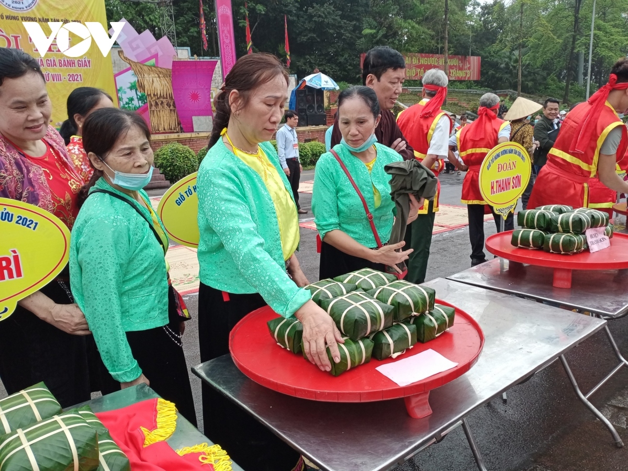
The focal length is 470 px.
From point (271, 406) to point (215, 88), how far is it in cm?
1857

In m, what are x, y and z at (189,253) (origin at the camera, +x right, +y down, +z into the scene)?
(-1.67, 0.23, 6.29)

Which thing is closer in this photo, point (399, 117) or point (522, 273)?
point (522, 273)

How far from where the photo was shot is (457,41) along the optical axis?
1622 inches

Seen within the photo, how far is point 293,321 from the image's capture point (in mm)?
1471

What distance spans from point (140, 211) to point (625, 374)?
10.3ft

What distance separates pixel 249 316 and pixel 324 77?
19.7 metres

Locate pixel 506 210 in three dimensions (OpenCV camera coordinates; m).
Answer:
(1.57, -0.21, 3.84)

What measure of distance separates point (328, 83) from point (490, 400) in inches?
779

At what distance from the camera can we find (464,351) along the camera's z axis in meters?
1.41

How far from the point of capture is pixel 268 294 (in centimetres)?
140

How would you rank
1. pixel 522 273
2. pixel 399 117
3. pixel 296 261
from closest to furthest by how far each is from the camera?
pixel 296 261
pixel 522 273
pixel 399 117

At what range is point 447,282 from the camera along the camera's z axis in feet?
7.99

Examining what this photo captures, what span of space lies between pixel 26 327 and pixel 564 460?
2.47 meters

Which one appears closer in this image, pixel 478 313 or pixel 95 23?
pixel 478 313

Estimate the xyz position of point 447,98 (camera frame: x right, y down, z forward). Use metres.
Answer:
(9.52, -9.78, 33.62)

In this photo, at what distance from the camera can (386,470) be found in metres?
1.17

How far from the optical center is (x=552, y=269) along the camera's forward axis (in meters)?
2.58

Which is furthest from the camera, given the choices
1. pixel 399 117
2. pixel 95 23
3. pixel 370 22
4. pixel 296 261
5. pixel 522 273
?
pixel 370 22

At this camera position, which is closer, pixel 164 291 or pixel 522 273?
pixel 164 291

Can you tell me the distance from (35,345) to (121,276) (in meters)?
0.48

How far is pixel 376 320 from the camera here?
53.4 inches

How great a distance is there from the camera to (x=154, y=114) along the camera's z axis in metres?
15.4
